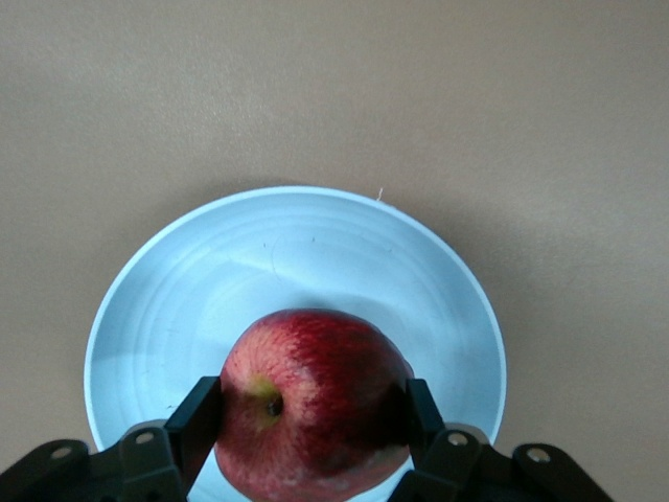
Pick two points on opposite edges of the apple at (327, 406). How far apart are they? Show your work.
Physical size ≈ 6.5 cm
Endpoints: (224, 401), (401, 411)
Size in the image = √((401 − 224)² + (411 − 401)²) = 177 px
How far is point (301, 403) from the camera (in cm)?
13.9
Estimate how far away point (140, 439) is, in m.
0.11
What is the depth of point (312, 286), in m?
0.20
